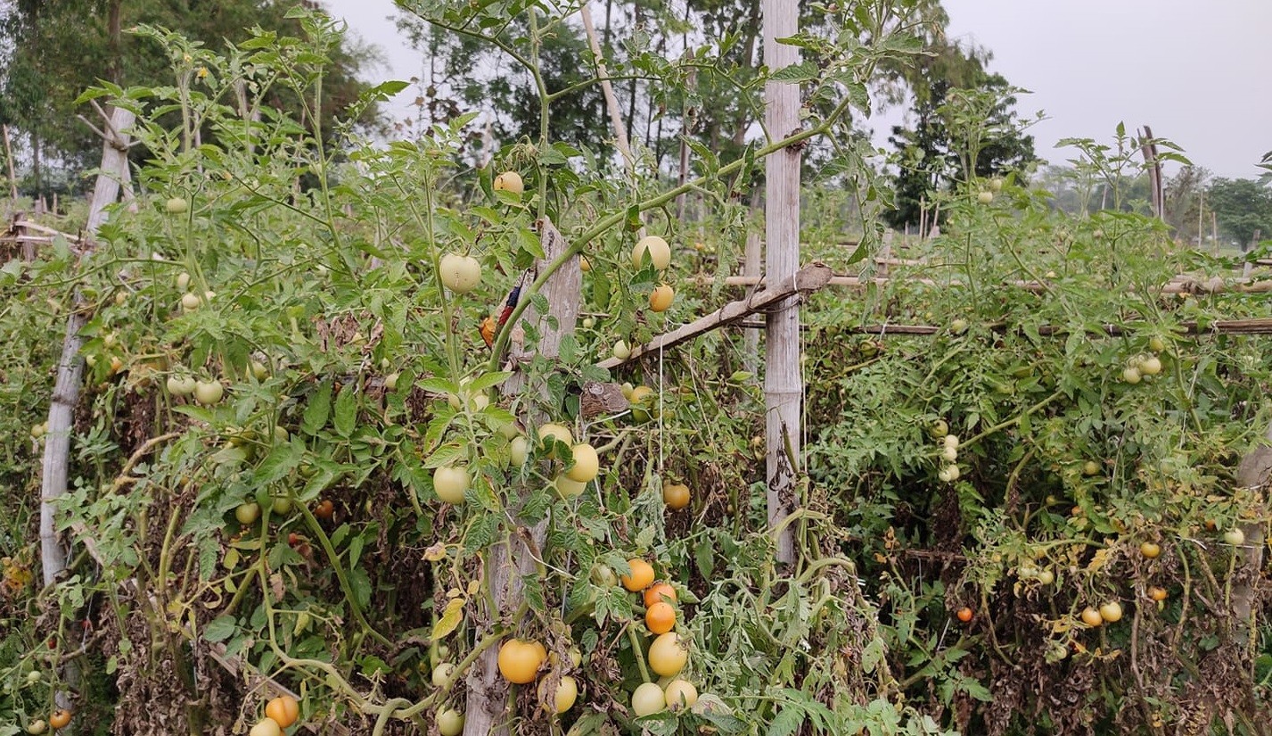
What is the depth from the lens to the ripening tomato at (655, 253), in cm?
102.6
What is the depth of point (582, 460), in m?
0.953
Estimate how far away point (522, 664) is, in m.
0.952
